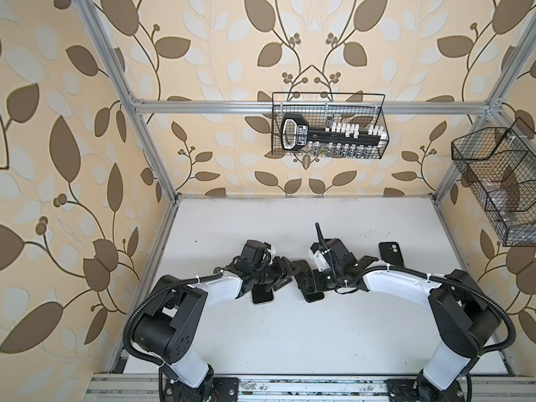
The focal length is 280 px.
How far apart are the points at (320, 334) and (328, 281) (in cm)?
19.5
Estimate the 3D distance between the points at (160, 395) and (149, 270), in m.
0.464
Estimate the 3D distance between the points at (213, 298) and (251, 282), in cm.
16.0
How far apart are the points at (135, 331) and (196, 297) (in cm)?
11.3
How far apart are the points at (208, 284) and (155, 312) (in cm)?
10.9
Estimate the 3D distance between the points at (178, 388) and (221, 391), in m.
0.118
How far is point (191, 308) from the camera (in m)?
0.477
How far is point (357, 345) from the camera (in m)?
0.846
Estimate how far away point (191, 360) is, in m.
0.578
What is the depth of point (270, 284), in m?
0.840
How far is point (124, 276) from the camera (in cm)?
91.8
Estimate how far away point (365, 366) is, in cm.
80.6
